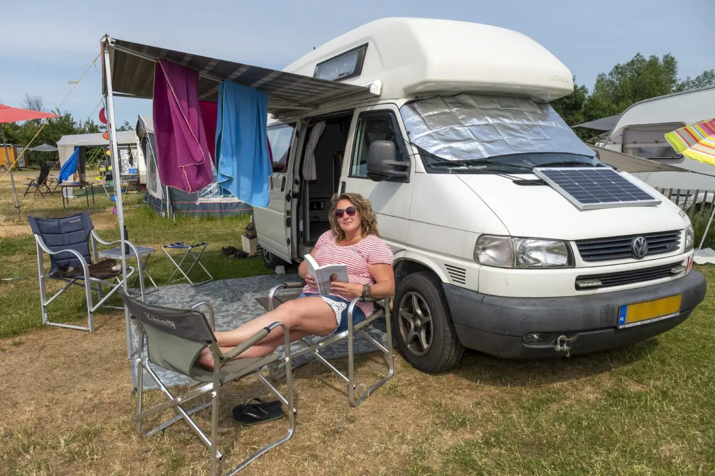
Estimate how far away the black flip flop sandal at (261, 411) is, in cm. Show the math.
Edges: (232, 416), (282, 405)
True size ≈ 33.4 cm
Apparent size = √((282 − 232)² + (416 − 405)²) = 51 px
Focal length ≈ 490 px
Distance = focal length × true size ÷ apparent size = 490 × 33.4 ÷ 51 = 320.9 cm
